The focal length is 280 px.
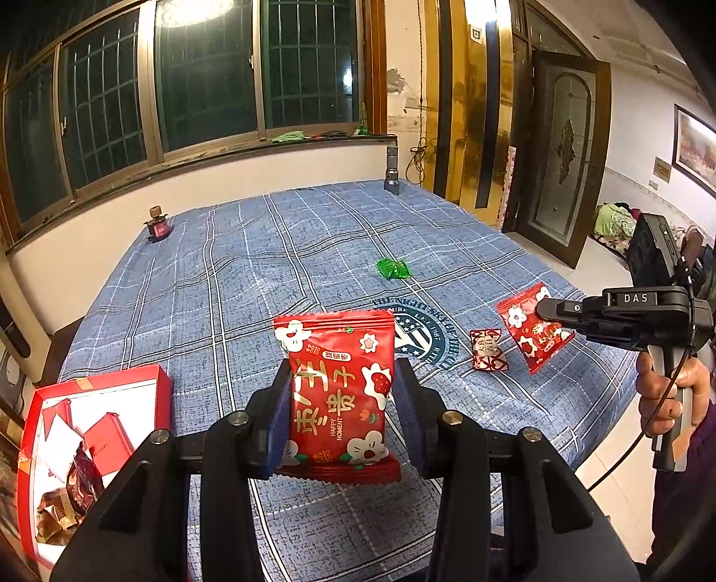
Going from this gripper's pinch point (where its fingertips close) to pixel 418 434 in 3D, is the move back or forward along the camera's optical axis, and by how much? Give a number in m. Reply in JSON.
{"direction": "back", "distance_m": 0.057}

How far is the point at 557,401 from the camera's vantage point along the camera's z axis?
22.2 centimetres

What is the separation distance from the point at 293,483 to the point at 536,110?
9.439 feet

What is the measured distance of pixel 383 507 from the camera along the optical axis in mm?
168

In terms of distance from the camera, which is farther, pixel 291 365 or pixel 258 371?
pixel 258 371

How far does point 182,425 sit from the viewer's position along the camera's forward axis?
0.229 m

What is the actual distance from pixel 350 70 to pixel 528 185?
1904mm

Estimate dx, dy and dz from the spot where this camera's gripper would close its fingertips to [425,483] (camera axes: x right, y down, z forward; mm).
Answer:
(67, 121, 50)

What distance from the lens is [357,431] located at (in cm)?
9.8

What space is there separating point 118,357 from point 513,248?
73.8cm

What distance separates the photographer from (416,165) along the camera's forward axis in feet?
5.310

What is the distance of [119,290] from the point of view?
42.1 centimetres

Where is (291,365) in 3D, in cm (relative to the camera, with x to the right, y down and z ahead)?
(-2.1, 2.9, 10.7)

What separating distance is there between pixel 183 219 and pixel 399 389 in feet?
2.557

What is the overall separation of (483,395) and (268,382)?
9.12 inches

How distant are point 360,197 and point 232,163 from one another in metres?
0.970

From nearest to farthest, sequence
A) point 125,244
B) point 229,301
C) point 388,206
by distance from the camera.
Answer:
point 229,301, point 388,206, point 125,244

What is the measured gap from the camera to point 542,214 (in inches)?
79.44

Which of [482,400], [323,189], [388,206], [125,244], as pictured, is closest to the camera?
[482,400]

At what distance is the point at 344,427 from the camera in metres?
0.099

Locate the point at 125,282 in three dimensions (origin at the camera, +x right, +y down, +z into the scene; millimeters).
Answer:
(-463, -23, 446)

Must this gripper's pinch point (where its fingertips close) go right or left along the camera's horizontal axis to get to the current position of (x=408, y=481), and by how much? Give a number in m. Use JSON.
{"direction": "right", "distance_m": 0.053}

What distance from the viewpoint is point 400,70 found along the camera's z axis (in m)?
1.222

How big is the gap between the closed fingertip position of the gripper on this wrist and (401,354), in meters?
0.193

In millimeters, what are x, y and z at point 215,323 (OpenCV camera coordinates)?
(-182, 43, 357)

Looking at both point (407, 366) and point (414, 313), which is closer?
point (407, 366)
